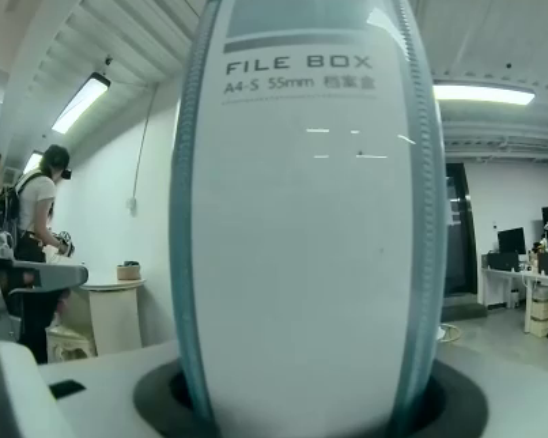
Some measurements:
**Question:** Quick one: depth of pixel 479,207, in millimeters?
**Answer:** ~2438 mm

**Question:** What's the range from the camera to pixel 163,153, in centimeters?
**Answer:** ~152 cm

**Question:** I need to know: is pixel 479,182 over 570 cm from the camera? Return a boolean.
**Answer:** false

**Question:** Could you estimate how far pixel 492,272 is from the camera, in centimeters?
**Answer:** ~211 cm

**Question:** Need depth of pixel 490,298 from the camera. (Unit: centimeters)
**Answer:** ~213 cm

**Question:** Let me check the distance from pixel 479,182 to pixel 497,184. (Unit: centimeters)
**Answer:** ~37 cm

